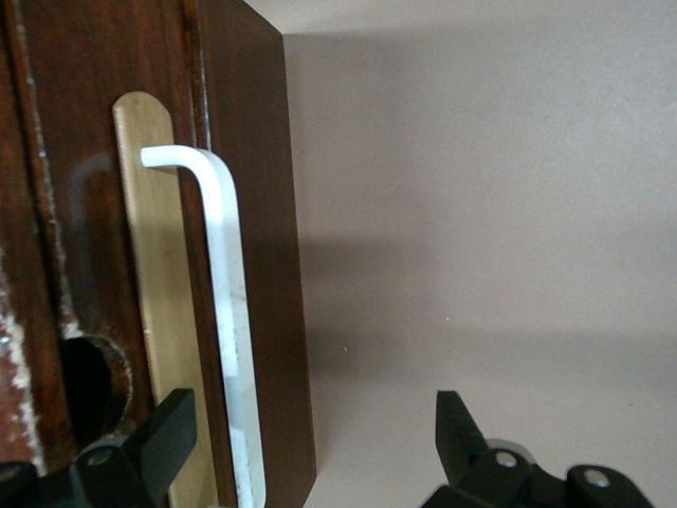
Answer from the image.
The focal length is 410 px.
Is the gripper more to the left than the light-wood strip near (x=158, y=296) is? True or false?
false
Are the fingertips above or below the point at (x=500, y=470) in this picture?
above
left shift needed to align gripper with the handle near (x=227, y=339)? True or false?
true
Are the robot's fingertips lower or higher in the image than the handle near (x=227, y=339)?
lower
